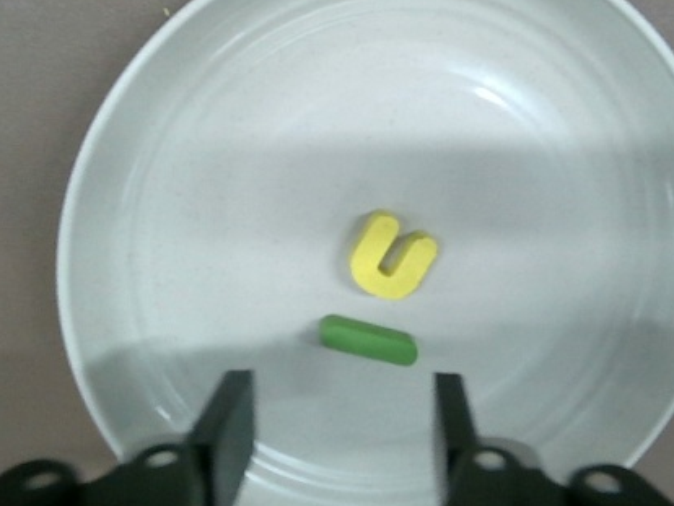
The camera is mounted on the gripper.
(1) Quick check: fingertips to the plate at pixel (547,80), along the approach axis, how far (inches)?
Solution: 1.7 in
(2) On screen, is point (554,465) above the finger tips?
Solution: no
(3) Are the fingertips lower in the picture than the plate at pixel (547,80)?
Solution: yes
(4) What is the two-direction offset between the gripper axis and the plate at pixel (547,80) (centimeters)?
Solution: right by 6.1 cm, up by 8.6 cm
